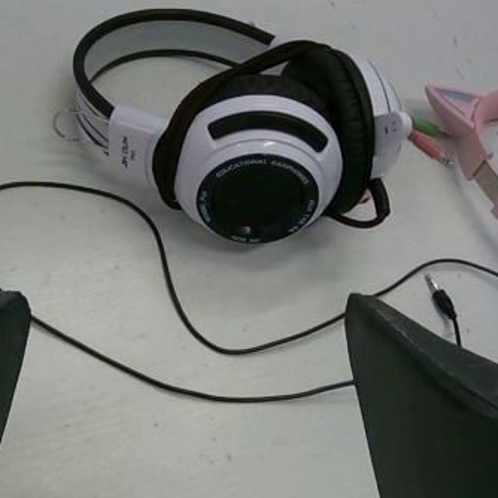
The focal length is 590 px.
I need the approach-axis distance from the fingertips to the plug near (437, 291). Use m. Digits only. 0.136
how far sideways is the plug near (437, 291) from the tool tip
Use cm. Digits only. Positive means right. 15.6
